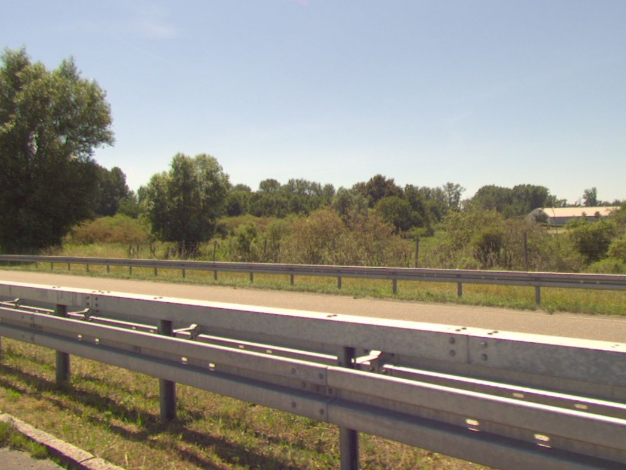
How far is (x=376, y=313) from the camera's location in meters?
12.6

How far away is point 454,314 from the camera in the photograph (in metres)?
12.3

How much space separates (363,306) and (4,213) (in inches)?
1397

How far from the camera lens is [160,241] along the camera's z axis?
207 ft

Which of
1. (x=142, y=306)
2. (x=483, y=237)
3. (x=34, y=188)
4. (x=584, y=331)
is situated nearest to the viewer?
(x=584, y=331)

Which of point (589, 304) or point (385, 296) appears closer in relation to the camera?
point (589, 304)

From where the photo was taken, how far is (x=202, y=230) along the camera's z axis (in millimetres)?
61791

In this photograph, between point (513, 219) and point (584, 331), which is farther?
point (513, 219)

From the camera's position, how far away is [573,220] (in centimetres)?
3026

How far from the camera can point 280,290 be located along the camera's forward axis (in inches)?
713

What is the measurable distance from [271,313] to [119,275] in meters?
18.4

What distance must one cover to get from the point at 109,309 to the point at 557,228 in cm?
2221

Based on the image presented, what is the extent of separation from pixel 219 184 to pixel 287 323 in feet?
171

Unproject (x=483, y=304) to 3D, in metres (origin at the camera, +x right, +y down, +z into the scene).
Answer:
(3.86, 1.54, 13.31)

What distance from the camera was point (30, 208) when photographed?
139 ft

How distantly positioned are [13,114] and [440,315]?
42.1 metres

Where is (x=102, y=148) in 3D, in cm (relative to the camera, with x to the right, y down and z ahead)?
(-1594, -638, 4609)

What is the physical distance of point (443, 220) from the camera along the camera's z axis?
2929cm

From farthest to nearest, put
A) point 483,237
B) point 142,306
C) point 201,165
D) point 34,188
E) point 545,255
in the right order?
point 201,165, point 34,188, point 545,255, point 483,237, point 142,306

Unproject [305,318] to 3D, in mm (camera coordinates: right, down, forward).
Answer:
(-148, 1639, 12044)

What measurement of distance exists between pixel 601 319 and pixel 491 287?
4920 mm

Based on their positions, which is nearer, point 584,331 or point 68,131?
point 584,331

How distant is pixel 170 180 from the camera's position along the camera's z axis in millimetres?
62035
